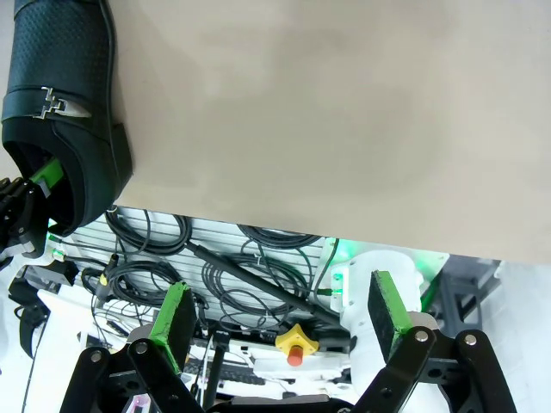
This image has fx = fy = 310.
> Distance of the spot at pixel [79, 190] relative to the spot at pixel [436, 132]? Answer in inches. Digits only.
12.0
> Report the depth value at the spot at pixel [79, 190]. Answer in inches. Digits only.
8.8
> Give an estimate of the distance between the spot at pixel [179, 171] and the spot at pixel [138, 255]. Answer in inches. Digits only.
17.0
> Can you tell how far the spot at pixel [138, 255] is from the camera? Answer in inches. Digits only.
25.8
> Find the depth of the spot at pixel [179, 171]. Answer in inches. Digits only.
12.0
> Camera-to-spot at pixel [294, 88] range? Answer in inches. Digits only.
9.1
